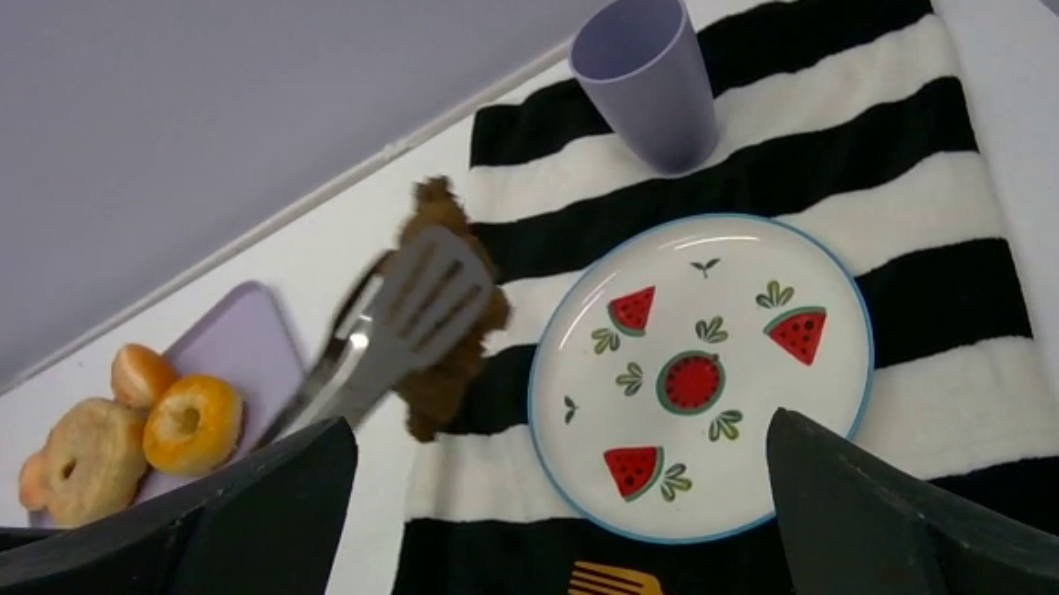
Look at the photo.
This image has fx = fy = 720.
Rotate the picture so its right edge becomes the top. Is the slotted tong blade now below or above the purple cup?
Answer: below
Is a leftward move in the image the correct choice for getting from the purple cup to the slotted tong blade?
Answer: yes
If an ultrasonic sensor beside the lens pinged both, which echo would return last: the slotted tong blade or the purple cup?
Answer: the purple cup
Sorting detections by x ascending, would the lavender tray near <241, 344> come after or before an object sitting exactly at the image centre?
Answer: before
